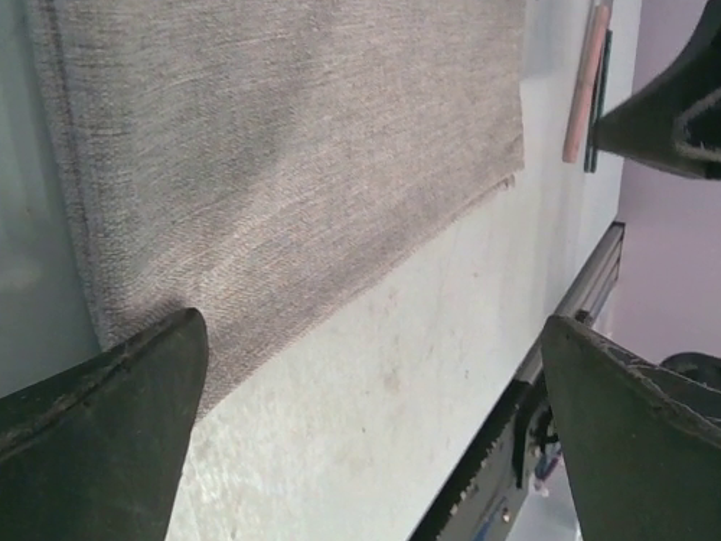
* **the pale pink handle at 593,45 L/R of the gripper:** Right.
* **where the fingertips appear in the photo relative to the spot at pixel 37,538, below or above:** Above.
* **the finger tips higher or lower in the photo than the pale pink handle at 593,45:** Lower.
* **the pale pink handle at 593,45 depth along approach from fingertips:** 12.9 in.
